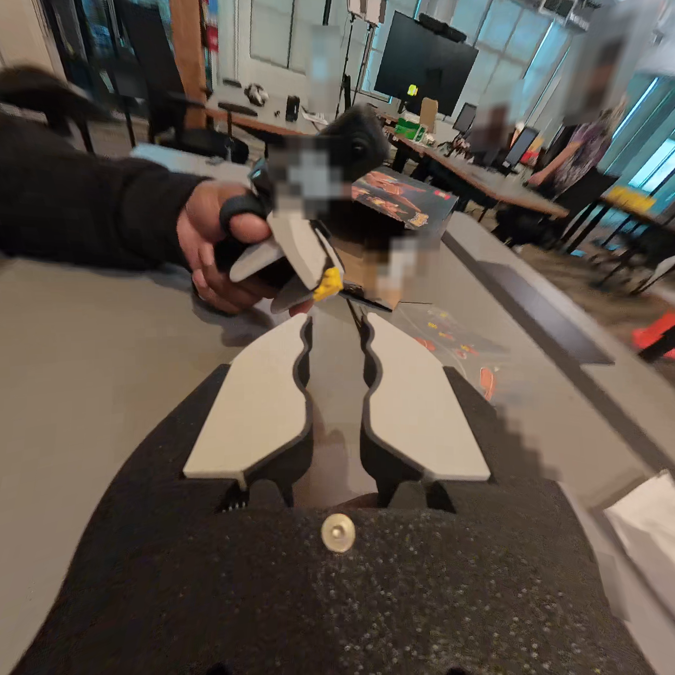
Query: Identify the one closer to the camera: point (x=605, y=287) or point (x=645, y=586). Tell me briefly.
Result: It looks like point (x=645, y=586) is nearer.
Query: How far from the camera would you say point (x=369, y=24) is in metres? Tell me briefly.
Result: I'd estimate 3.80 m.
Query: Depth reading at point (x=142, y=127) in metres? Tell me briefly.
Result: Roughly 2.76 m.
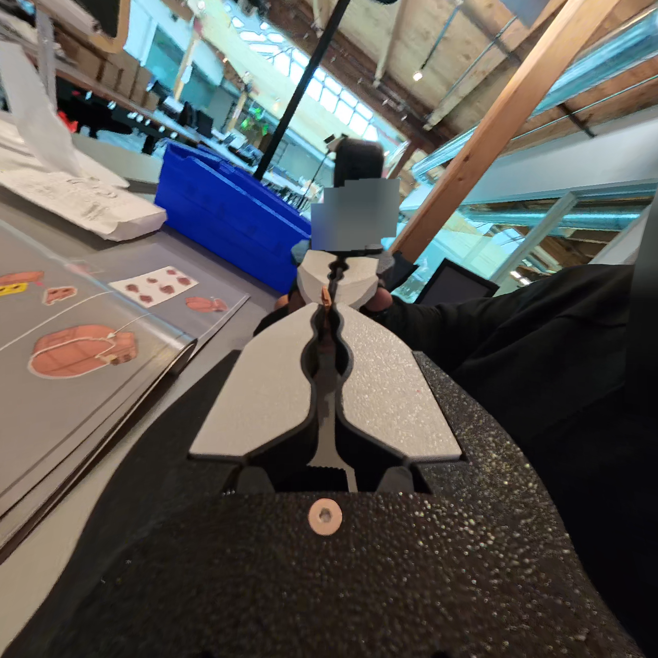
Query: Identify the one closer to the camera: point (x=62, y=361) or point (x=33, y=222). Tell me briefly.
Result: It looks like point (x=62, y=361) is nearer.
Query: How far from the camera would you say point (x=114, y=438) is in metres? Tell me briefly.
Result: I'd estimate 0.14 m.
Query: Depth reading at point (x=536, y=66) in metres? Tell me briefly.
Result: Roughly 1.46 m.
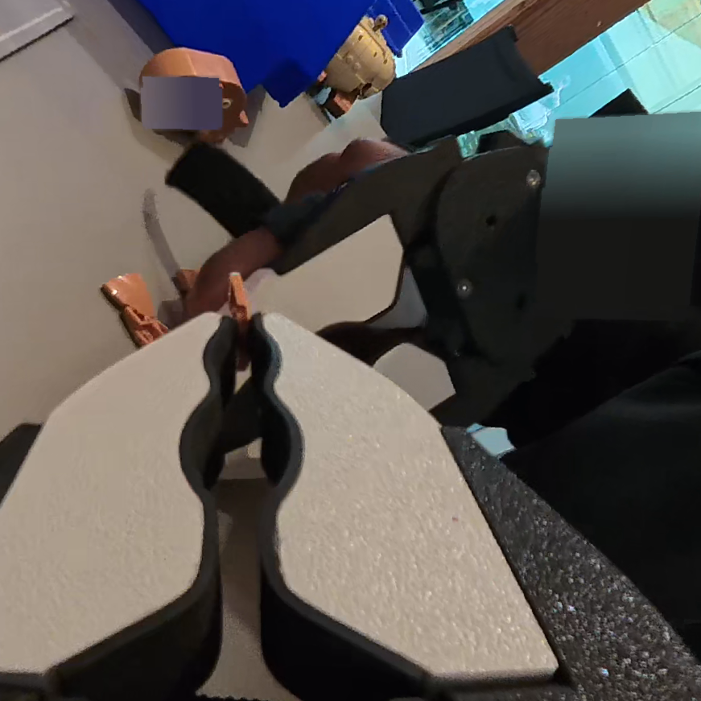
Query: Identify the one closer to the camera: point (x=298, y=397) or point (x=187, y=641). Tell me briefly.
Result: It looks like point (x=187, y=641) is nearer.
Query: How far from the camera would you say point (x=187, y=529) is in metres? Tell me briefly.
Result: I'd estimate 0.07 m.
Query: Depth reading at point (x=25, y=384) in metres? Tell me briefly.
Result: Roughly 0.16 m.
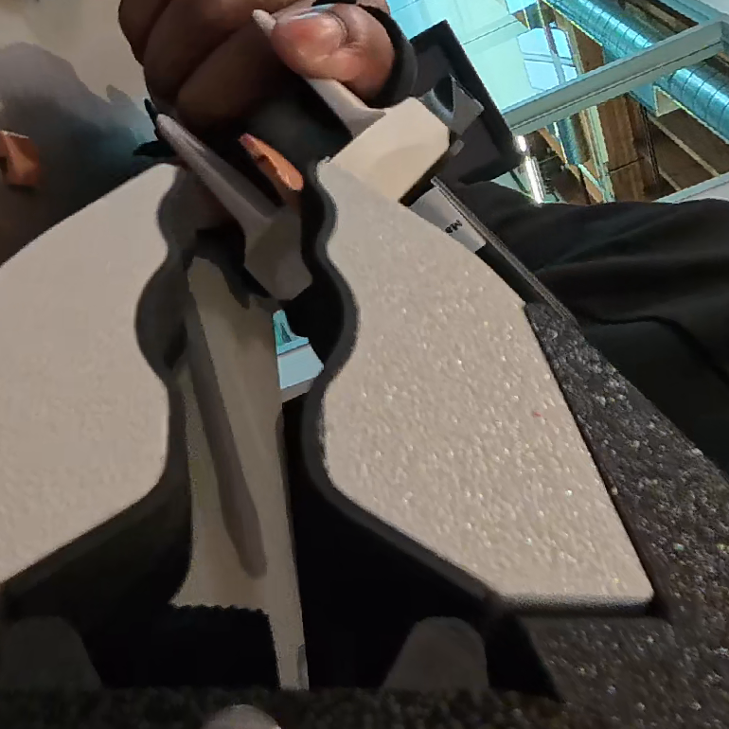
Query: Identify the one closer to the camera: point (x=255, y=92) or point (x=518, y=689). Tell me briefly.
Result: It looks like point (x=518, y=689) is nearer.
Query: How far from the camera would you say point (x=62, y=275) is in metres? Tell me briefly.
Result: I'd estimate 0.09 m.
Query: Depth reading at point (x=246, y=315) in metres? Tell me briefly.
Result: Roughly 0.42 m.
